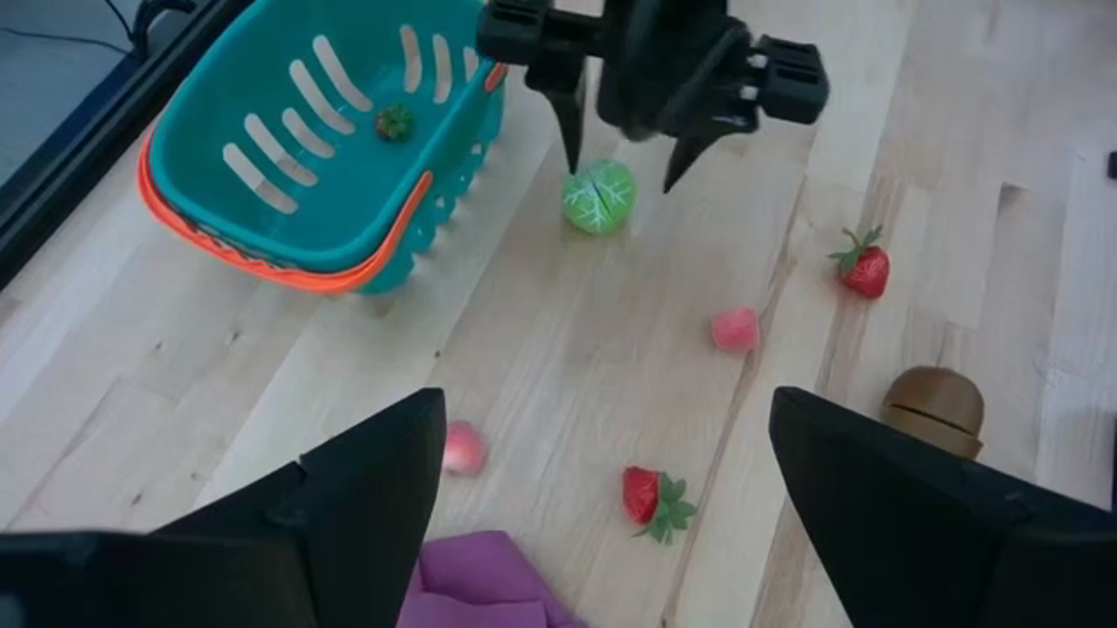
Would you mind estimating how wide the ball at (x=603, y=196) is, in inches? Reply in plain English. A grasp on the ball at (x=603, y=196) requires a jaw opening of about 1.9 inches.
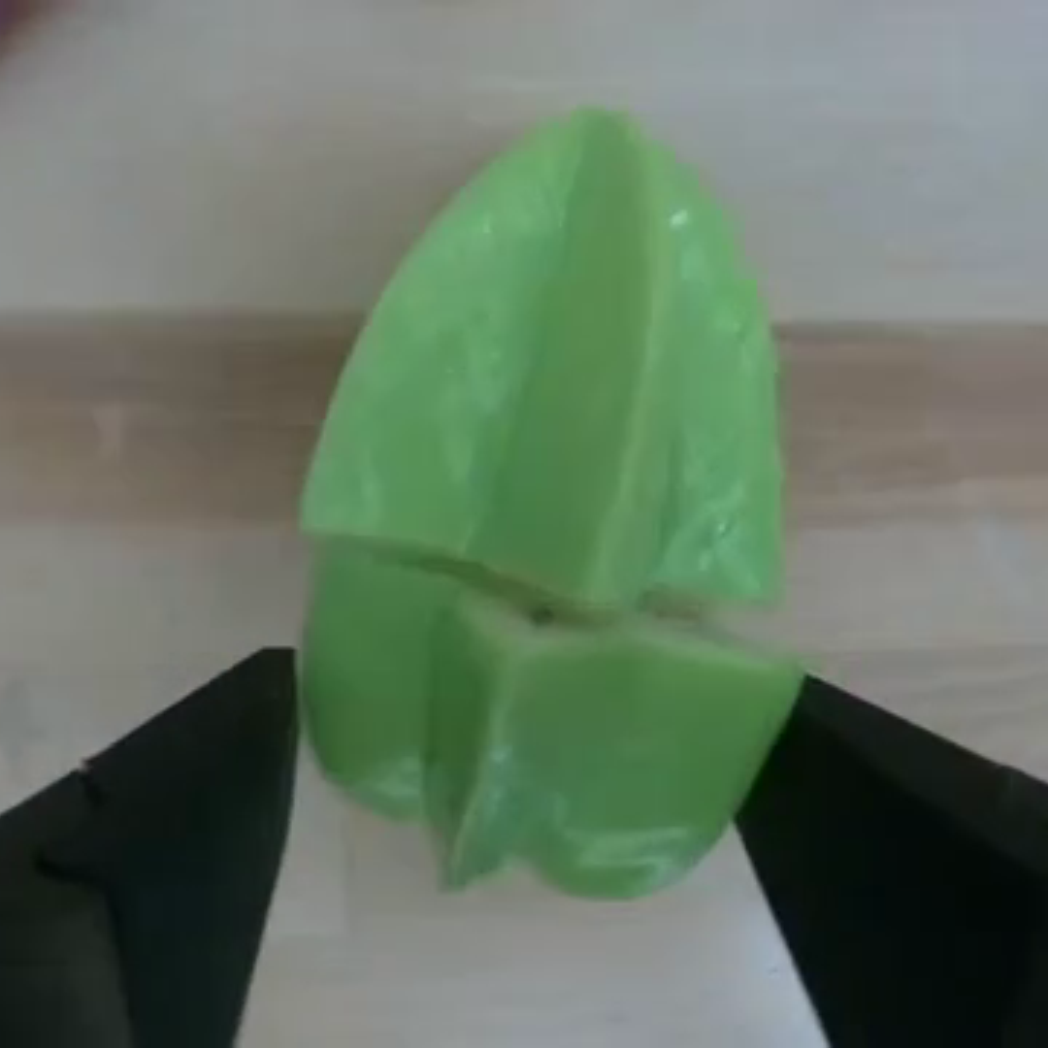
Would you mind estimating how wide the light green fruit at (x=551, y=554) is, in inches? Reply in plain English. A grasp on the light green fruit at (x=551, y=554) requires a jaw opening of about 1.8 inches.
